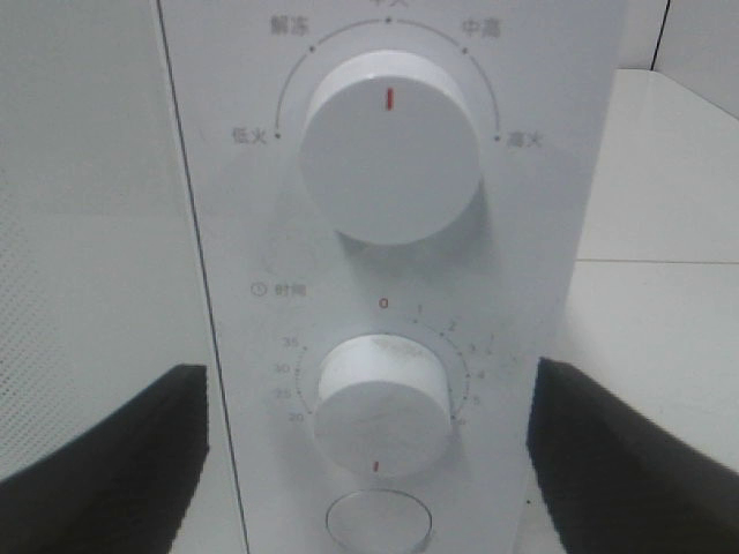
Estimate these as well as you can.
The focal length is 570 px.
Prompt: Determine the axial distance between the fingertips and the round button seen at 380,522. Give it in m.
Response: 0.047 metres

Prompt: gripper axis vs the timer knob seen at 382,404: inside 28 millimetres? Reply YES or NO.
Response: YES

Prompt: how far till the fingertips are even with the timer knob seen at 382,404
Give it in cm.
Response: 2.0 centimetres

